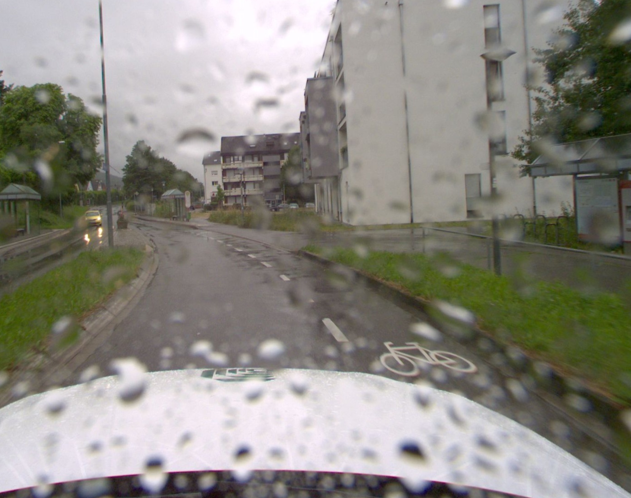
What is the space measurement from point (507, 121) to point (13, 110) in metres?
45.9

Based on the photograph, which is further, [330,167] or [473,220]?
[330,167]

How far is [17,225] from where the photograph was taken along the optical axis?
25570 mm

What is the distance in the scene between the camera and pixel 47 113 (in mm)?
42954

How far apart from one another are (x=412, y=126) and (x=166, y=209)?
34.1 metres

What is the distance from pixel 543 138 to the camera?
16069 mm

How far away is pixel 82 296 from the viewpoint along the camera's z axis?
5.97 metres

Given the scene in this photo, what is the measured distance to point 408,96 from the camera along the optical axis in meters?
25.6

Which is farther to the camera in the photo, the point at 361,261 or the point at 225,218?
the point at 225,218

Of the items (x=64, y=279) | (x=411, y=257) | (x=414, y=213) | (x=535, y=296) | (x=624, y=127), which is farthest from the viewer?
(x=414, y=213)

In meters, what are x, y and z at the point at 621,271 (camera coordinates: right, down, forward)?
(6.33, 0.38, 11.09)

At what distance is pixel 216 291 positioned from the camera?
7.77 meters

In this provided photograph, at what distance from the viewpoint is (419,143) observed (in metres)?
25.9

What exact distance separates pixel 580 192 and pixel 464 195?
39.5 ft

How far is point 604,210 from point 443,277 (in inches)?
350

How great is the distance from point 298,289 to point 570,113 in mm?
10542

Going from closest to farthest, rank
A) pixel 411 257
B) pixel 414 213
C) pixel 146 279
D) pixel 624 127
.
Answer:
pixel 146 279, pixel 411 257, pixel 624 127, pixel 414 213

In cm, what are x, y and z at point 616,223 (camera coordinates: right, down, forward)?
(788, -77, 1384)

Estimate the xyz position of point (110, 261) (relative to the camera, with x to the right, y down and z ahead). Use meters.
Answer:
(-4.44, 0.29, 9.02)

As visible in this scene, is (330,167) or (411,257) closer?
(411,257)

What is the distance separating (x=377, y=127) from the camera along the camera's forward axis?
84.1ft

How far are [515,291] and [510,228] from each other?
12337 mm

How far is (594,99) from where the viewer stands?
1331 centimetres
